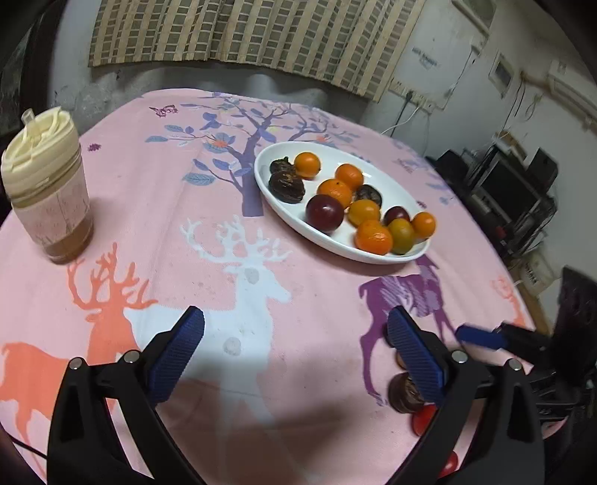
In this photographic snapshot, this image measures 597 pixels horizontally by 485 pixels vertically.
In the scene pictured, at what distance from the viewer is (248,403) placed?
124 millimetres

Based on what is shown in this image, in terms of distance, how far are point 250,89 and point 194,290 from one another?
1.020 meters

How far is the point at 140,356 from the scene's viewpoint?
65 mm

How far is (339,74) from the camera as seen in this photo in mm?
736

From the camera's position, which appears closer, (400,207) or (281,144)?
(400,207)

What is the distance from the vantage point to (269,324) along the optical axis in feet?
0.556

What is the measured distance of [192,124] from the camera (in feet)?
1.156

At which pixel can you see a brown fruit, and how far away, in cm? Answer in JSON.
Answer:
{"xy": [403, 392], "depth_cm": 14.0}

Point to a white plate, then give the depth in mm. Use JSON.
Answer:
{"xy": [396, 187], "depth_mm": 357}

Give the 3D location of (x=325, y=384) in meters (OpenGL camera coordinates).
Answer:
(0.022, -0.104, -0.148)

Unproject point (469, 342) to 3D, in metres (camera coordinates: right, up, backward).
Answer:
(0.163, -0.091, -0.155)

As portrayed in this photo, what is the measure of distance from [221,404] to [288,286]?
4.45 inches

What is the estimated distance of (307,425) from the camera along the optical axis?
4.80 inches

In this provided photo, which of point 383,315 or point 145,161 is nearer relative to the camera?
point 383,315

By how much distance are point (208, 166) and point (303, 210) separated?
0.466 feet

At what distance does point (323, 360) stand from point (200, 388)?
0.094 m

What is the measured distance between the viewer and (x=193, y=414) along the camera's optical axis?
0.106 metres

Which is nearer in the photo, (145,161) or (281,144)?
(145,161)

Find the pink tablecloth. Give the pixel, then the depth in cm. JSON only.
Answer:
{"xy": [231, 261], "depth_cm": 19.7}

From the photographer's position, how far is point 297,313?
0.601 ft

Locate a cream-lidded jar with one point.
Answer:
(47, 183)
